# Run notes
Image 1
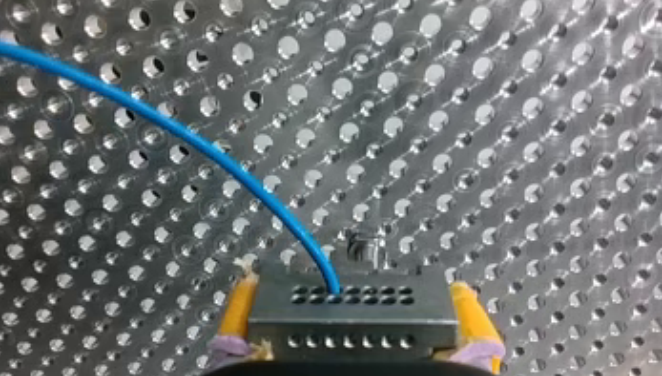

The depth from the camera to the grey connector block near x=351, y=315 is 111 millimetres.
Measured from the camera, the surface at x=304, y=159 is 267 millimetres away.
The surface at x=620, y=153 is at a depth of 253 millimetres.
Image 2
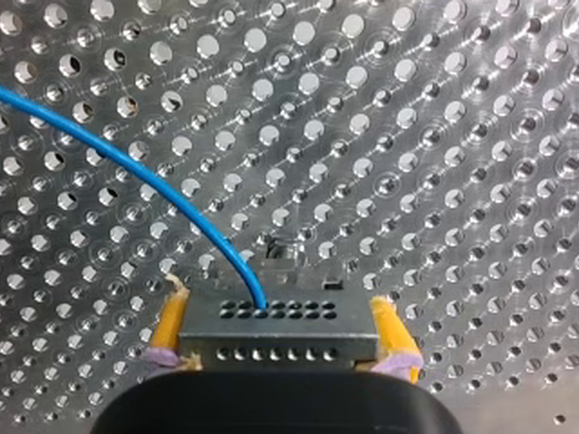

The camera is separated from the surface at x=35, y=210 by 260 millimetres.
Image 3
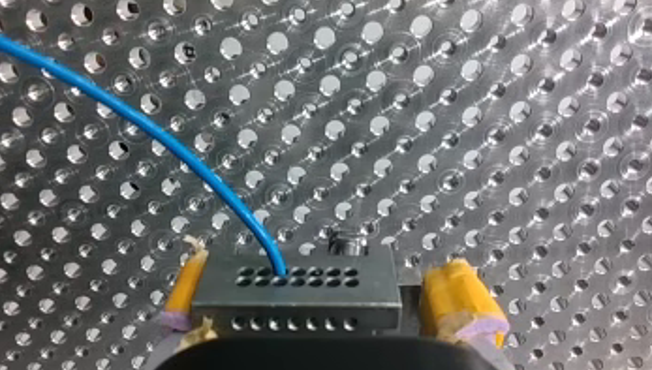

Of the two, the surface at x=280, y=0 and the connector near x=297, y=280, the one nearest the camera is the connector near x=297, y=280.
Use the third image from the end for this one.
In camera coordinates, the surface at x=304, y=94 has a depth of 255 millimetres.
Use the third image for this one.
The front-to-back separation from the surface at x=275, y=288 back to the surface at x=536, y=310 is 163 millimetres.
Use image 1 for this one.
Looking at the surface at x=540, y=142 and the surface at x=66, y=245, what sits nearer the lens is the surface at x=540, y=142.
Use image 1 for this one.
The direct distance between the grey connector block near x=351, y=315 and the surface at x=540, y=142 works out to 175 millimetres.
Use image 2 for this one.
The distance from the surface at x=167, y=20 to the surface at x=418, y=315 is 184 millimetres.
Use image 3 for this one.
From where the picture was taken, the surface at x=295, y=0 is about 233 millimetres away.
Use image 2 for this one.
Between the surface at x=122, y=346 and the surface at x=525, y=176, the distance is 220 millimetres.
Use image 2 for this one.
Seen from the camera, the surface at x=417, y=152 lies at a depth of 246 millimetres.
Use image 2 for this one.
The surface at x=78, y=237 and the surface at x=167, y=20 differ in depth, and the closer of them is the surface at x=167, y=20.
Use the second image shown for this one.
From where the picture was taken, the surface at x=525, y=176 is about 250 millimetres away.
